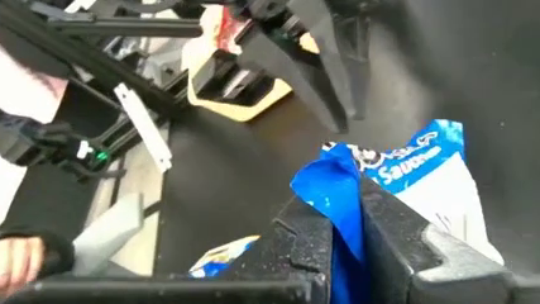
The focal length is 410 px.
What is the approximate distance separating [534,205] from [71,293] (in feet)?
1.057

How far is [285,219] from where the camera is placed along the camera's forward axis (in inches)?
3.06

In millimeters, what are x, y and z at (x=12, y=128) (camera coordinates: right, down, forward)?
(-431, -41, 729)

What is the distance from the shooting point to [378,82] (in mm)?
437

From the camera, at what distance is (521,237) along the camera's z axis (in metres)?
0.280

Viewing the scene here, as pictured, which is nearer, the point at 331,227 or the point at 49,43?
the point at 331,227

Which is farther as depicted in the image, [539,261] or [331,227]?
[539,261]

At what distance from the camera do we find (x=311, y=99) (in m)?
0.235

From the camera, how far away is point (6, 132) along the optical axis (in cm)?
73.0

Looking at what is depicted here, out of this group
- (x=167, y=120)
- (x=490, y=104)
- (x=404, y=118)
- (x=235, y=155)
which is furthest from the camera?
(x=167, y=120)

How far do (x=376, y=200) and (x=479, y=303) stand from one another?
45mm

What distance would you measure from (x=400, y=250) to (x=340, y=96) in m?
0.164

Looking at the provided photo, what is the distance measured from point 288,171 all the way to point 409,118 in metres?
0.151

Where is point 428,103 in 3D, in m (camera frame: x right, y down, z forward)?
(0.152, -0.047, 0.381)

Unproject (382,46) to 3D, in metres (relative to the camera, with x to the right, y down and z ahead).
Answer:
(0.130, -0.121, 0.457)

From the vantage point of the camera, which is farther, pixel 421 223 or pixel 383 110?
pixel 383 110

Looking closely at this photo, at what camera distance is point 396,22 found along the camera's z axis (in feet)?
1.504

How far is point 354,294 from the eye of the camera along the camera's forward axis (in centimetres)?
8.3

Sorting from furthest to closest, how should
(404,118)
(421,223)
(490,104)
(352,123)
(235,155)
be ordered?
(235,155), (352,123), (404,118), (490,104), (421,223)

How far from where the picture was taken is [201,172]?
596 mm

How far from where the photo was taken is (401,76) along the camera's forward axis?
41.8 cm

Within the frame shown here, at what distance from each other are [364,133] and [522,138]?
15.2cm

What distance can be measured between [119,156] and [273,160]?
438mm
